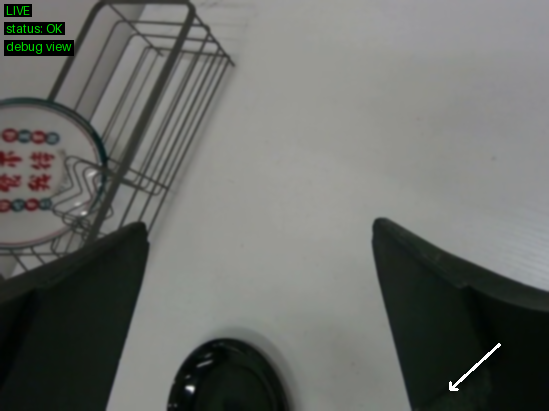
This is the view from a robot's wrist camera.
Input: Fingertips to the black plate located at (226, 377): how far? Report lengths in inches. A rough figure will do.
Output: 12
